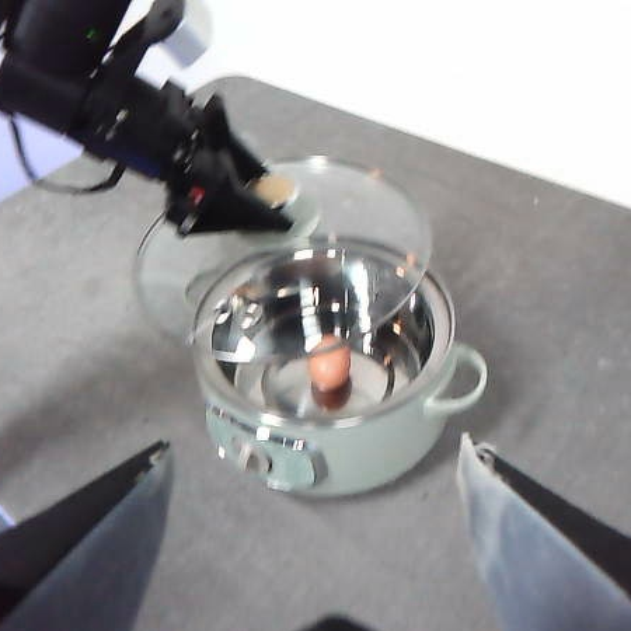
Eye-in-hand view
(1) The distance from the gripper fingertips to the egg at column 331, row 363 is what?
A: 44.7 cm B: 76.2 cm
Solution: A: 44.7 cm
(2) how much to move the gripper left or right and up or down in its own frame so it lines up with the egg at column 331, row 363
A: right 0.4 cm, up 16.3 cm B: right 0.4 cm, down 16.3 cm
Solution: B: right 0.4 cm, down 16.3 cm
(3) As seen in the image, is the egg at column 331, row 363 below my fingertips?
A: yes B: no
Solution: B: no
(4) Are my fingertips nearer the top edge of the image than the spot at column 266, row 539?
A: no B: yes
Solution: B: yes
